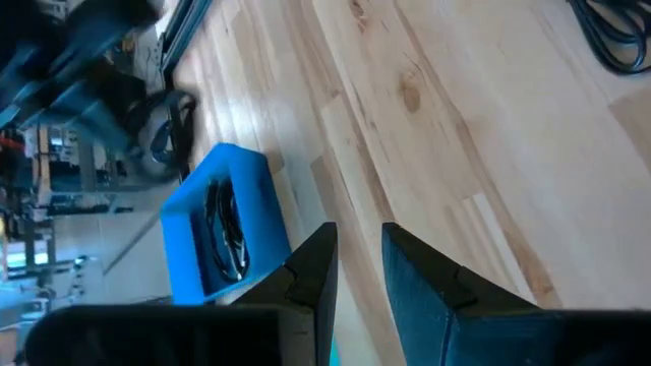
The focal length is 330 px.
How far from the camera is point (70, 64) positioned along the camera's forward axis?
0.231 m

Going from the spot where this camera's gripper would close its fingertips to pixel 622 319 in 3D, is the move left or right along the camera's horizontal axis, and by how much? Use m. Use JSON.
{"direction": "right", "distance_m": 0.022}

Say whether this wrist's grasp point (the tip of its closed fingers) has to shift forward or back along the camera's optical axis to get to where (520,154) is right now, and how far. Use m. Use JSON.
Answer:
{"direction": "forward", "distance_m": 0.137}

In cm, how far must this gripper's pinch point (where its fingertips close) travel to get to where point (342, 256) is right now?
27.0

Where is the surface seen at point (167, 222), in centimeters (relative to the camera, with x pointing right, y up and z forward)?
(-28.8, -6.5, 58.9)

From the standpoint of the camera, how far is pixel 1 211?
2.869m

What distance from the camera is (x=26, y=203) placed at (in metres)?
2.991

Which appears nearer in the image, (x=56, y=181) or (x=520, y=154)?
(x=520, y=154)

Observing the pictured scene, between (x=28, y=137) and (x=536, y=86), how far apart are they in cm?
395.3

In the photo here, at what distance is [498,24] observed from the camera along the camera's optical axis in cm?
25.8

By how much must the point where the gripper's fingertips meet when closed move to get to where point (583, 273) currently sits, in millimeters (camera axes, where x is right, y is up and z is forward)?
(163, -41, 111)

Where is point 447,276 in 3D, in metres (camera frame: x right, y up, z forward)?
(0.025, -0.019, 0.070)

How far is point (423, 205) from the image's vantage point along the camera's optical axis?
0.303m

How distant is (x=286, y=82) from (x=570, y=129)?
1.088 feet

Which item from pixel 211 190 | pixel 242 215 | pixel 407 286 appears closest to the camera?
pixel 407 286

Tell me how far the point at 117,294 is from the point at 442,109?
15.268ft

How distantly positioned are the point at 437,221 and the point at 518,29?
16.4cm

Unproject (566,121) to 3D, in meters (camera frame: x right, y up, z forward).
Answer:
(0.166, 0.045, 0.227)

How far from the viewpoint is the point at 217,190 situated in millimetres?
514

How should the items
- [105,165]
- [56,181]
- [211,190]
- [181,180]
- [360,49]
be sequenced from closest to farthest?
[360,49] → [211,190] → [181,180] → [56,181] → [105,165]

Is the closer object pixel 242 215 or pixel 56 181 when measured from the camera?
pixel 242 215

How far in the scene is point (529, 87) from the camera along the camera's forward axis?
0.243 metres

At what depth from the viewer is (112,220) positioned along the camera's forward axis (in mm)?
4066

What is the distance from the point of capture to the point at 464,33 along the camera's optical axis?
0.277 m

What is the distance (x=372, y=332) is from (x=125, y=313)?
0.346 meters

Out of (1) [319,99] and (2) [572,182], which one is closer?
(2) [572,182]

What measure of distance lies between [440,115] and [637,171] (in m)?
0.139
